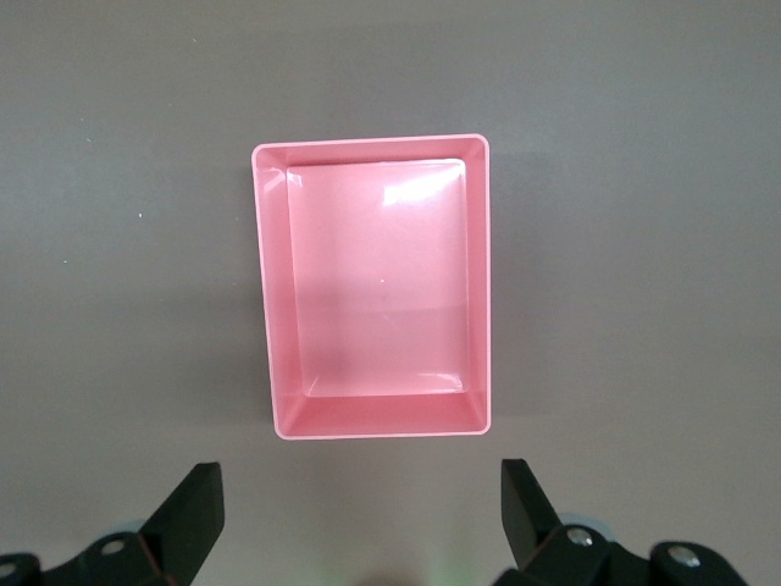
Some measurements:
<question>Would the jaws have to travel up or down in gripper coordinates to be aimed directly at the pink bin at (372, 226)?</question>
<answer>Up</answer>
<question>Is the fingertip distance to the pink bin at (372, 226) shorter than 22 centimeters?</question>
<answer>No</answer>
